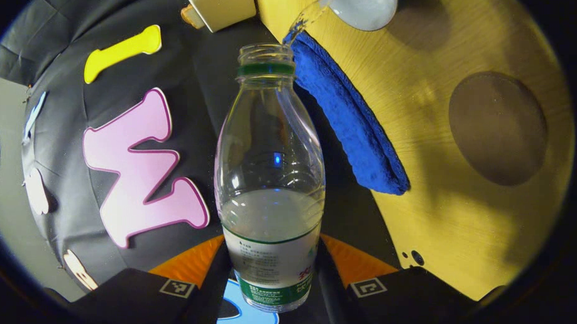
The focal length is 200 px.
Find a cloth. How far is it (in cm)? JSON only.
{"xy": [349, 115], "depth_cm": 27.2}
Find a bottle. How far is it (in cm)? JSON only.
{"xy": [269, 177], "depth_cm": 8.8}
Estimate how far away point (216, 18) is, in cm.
43.6
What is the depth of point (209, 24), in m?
0.445
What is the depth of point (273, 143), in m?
0.089
